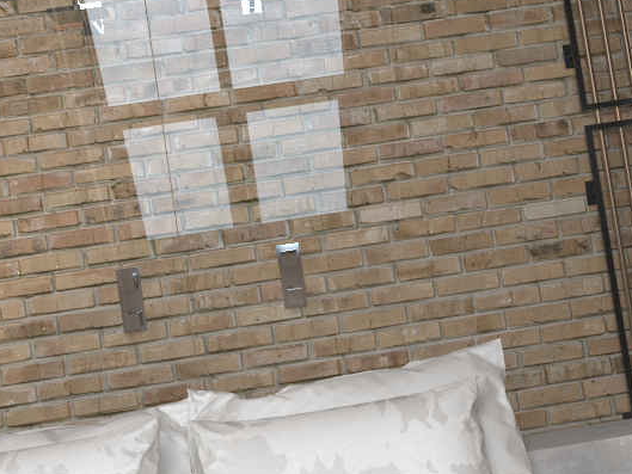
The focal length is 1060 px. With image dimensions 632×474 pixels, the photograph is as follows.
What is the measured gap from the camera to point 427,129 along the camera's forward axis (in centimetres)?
311

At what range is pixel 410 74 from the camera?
311 cm

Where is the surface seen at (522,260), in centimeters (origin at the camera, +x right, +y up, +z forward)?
(61, -7, 311)

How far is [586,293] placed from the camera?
3.12 m

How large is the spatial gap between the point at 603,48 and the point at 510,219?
0.58 meters

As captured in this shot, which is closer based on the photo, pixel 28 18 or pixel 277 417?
pixel 277 417

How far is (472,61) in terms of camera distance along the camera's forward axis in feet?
10.2

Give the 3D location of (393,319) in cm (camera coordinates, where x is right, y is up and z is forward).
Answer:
(23, -24, 309)

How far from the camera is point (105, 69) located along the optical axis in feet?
10.1

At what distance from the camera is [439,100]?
3.11m

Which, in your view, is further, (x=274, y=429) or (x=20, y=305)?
(x=20, y=305)

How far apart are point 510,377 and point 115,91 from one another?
142 cm

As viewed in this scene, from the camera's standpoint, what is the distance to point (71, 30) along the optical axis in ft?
10.0

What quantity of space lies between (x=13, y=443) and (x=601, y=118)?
188 centimetres

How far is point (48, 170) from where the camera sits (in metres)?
3.05

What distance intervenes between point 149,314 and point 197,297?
144 millimetres

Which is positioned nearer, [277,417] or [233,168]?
[277,417]

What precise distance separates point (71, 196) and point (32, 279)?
26cm

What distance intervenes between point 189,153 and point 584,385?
134 centimetres

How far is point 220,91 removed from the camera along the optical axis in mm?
3079

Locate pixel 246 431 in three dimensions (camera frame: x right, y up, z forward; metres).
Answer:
(-0.17, -0.47, 2.58)
